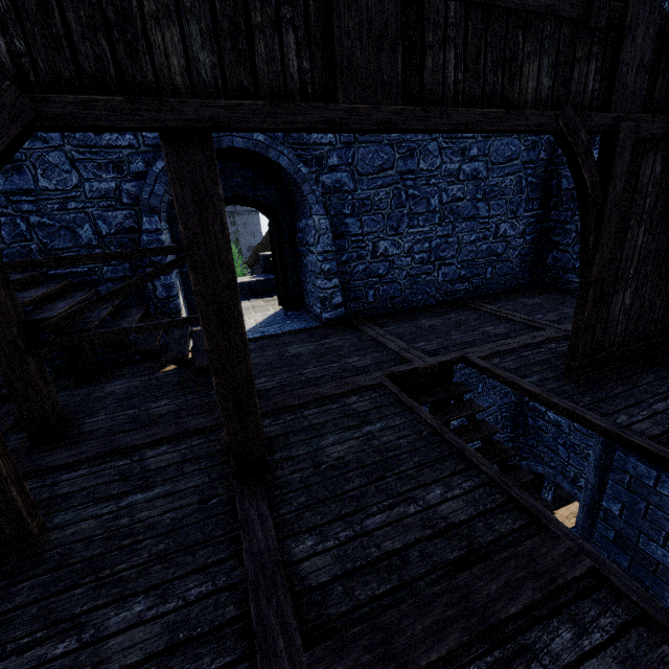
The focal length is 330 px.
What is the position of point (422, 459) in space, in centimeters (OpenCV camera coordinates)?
(90, 127, 340)

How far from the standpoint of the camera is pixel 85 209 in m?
5.59

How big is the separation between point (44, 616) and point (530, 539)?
3439 millimetres

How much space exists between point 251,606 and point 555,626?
1.87 m

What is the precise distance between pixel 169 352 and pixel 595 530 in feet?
20.2

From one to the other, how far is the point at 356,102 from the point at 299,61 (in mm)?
486

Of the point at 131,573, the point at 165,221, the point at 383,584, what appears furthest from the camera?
the point at 165,221

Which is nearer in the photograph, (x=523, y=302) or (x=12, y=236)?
(x=12, y=236)

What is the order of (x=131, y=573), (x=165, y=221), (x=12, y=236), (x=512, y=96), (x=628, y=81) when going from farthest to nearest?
(x=165, y=221)
(x=12, y=236)
(x=628, y=81)
(x=512, y=96)
(x=131, y=573)

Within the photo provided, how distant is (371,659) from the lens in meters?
1.89

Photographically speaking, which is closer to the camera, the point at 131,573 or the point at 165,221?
the point at 131,573

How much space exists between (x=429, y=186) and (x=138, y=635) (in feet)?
27.5

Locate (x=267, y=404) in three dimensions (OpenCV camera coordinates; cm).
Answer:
(-92, 95, 458)

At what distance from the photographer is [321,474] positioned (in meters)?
3.31

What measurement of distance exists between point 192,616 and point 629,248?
588cm

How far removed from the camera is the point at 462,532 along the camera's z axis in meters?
2.61

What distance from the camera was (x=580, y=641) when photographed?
1.92m

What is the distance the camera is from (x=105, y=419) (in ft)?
15.0

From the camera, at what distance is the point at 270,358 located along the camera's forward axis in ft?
20.3

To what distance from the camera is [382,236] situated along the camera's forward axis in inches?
300

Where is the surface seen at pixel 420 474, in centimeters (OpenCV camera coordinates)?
(83, 134, 322)

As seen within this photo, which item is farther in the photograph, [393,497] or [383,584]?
[393,497]

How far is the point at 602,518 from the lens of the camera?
377 cm
